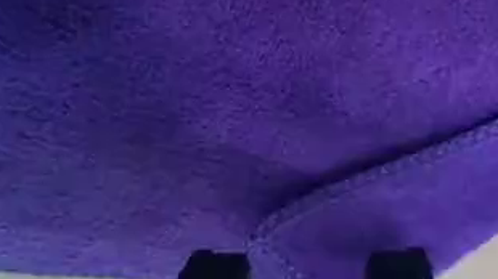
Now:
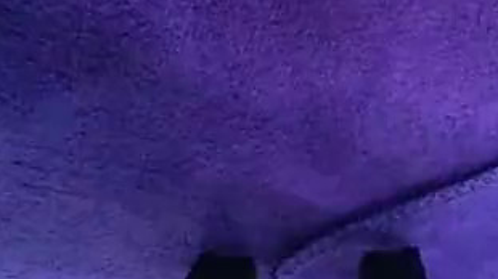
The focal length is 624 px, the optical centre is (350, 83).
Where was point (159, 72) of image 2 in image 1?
[150, 27]
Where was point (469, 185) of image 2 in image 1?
[443, 148]
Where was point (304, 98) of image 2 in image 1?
[286, 57]
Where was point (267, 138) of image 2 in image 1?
[251, 95]
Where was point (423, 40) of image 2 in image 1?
[399, 3]
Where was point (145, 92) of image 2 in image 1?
[136, 45]
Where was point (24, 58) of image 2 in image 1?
[22, 8]
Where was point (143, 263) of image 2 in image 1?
[130, 218]
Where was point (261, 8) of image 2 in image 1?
out of view
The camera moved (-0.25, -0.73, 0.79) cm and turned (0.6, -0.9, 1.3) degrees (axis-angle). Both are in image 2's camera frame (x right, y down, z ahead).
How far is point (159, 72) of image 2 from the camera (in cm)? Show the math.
Match in image 1: (150, 27)
Lens distortion: small
Corrected for the turn = (150, 27) rotated by (-0.6, 0.9, -1.3) degrees = (160, 38)
Disparity in y = 38 - 72 = -34 px
Pixels from centre = 38 - 83 = -45 px
Depth = (focal length * move down - pixels from centre * move ahead) / disparity = (624 * (-0.73) - (-45) * 0.79) / (-34) = (-455.52 - (-35.55)) / (-34) = -419.97 / (-34) = 12.4 cm
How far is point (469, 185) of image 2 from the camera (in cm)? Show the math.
Match in image 1: (443, 148)
Lens distortion: small
Corrected for the turn = (443, 148) rotated by (-0.6, 0.9, -1.3) degrees = (455, 153)
Disparity in y = 153 - 185 = -32 px
Pixels from centre = 153 - 83 = 70 px
Depth = (focal length * move down - pixels from centre * move ahead) / disparity = (624 * (-0.73) - 70 * 0.79) / (-32) = (-455.52 - 55.3) / (-32) = -510.82 / (-32) = 16.0 cm
